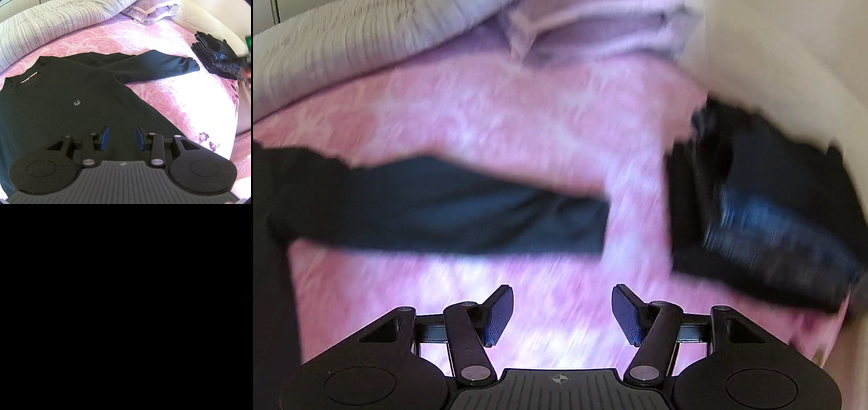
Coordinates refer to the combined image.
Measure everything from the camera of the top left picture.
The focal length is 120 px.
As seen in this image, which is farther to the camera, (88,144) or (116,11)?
(116,11)

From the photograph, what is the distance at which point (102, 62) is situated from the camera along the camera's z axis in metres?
0.353

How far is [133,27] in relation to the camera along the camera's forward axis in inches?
20.32

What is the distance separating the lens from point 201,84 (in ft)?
1.288

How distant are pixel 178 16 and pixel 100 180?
1000 mm

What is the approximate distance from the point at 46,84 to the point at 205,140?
0.515 m

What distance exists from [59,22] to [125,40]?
0.304 metres

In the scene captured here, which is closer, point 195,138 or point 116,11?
point 195,138

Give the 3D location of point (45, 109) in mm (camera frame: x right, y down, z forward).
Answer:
(-204, 18, 249)

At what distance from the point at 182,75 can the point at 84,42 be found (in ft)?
1.334

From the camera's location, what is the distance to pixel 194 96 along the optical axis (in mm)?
351

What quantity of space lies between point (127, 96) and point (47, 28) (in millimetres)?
422

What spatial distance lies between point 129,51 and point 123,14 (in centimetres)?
40.9

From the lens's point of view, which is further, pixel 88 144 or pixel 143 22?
pixel 143 22

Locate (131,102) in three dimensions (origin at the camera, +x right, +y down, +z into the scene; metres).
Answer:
(0.019, 0.001, 0.298)

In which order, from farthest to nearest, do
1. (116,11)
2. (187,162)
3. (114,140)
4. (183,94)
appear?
(116,11) → (183,94) → (114,140) → (187,162)

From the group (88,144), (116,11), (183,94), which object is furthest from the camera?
(116,11)

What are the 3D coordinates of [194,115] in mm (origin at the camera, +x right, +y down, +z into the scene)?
(222, 41, 314)

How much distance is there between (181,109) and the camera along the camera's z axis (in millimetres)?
316

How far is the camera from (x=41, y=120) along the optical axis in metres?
0.234

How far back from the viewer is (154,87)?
0.335 metres

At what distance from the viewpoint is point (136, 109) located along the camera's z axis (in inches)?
11.55

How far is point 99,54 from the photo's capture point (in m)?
0.365
